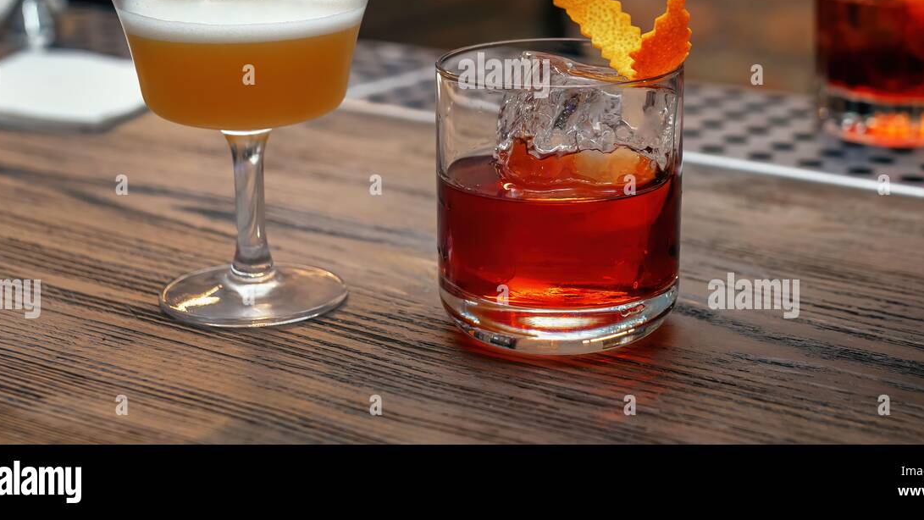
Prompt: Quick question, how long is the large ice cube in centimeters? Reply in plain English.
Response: The estimated length of the large ice cube is 5.6 centimetres.

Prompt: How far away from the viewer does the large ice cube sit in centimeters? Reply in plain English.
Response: Along the camera's viewing axis, the large ice cube is 64.0 centimetres out.

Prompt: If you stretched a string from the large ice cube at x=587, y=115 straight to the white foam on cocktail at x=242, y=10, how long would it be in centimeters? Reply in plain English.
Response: The estimated distance from the white foam on cocktail at x=242, y=10 to the large ice cube at x=587, y=115 is 12.2 centimetres.

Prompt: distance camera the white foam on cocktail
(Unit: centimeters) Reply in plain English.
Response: Relative to the camera, the white foam on cocktail sits at a depth of 66.5 centimetres.

